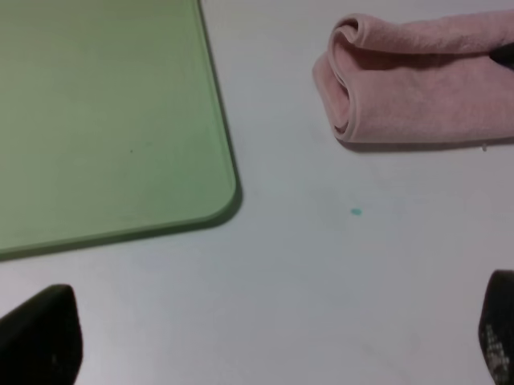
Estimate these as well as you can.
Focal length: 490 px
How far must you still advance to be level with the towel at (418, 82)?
Close to 29 cm.
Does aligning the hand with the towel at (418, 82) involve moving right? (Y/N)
Y.
